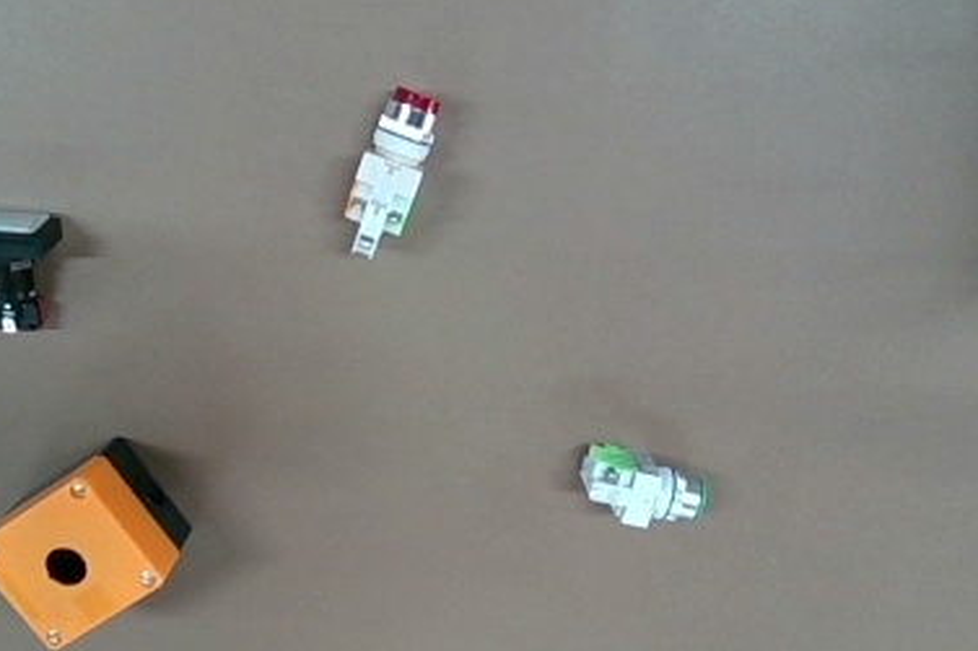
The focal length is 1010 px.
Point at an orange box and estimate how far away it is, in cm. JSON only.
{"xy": [94, 543], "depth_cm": 51.3}
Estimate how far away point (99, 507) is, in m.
0.508
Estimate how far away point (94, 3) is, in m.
0.500
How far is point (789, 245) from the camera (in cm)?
52.0
